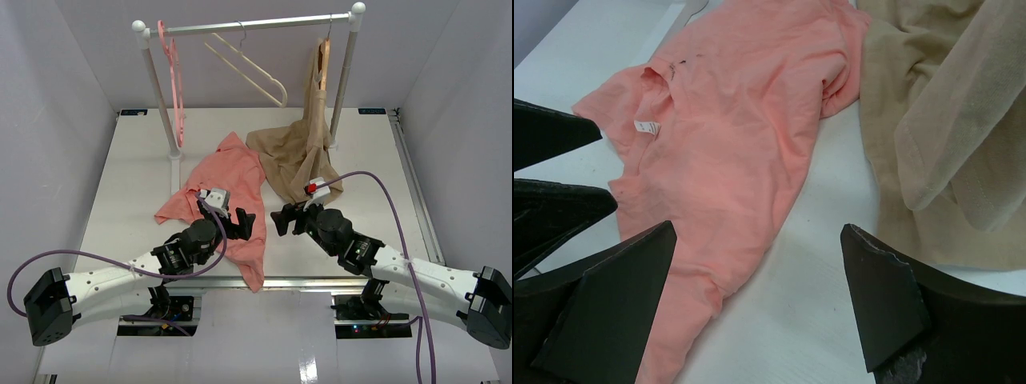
Check whether the t-shirt at pixel (730, 137) sits less than 0.4 metres away from the jaw tips.
=> Yep
